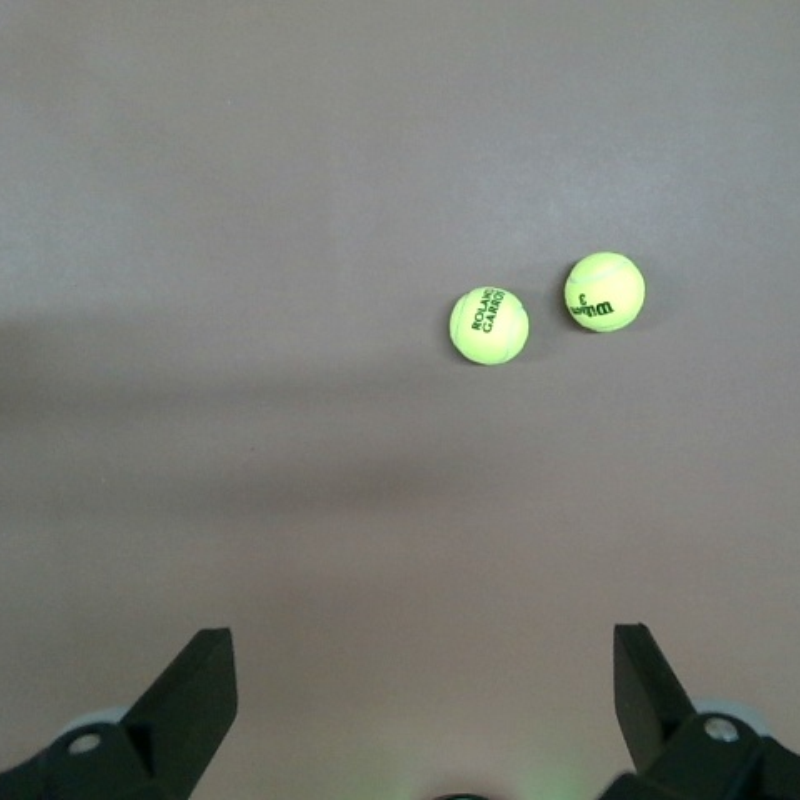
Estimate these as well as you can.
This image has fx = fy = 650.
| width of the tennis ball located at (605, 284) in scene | 6.5 centimetres |
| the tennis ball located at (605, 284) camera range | 53.4 centimetres |
